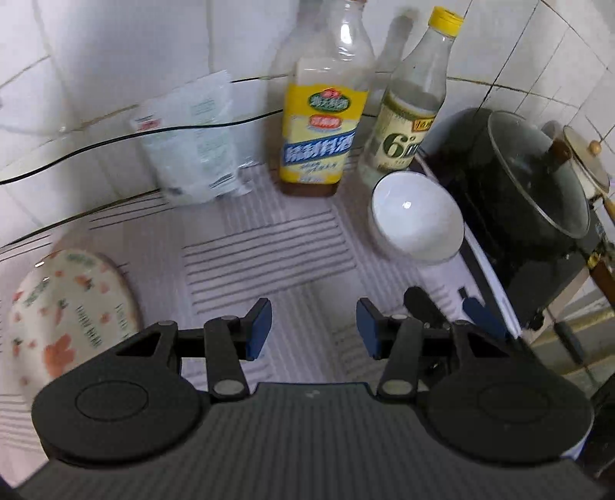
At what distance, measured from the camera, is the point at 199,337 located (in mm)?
89

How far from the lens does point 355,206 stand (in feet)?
1.207

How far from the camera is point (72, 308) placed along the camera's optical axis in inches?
9.00

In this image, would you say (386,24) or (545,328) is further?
(545,328)

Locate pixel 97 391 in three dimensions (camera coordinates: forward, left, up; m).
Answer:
(0.048, 0.052, -0.037)

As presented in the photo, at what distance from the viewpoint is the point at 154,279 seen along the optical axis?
0.286 meters

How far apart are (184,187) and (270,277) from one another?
136 millimetres

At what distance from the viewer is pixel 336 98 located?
23.2 cm

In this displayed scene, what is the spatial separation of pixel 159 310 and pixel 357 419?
0.930 feet

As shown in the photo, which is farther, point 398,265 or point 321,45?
point 398,265

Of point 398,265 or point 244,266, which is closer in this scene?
point 244,266

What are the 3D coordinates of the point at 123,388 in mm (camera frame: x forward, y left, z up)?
(51, 45, -36)

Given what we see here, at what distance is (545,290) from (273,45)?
62.3cm

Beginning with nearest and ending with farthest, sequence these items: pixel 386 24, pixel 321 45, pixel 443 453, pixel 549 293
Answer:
1. pixel 443 453
2. pixel 321 45
3. pixel 386 24
4. pixel 549 293

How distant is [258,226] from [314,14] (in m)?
0.245

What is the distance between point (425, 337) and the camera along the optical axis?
8.8 cm

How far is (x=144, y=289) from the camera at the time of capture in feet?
0.916

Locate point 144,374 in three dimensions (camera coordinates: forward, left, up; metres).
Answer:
(0.058, 0.042, -0.035)

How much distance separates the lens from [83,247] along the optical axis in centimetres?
28.5

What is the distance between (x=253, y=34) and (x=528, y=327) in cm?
62.0

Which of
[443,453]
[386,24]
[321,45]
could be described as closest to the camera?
[443,453]

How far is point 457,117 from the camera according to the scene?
0.438m

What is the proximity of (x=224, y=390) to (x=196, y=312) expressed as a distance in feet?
0.804
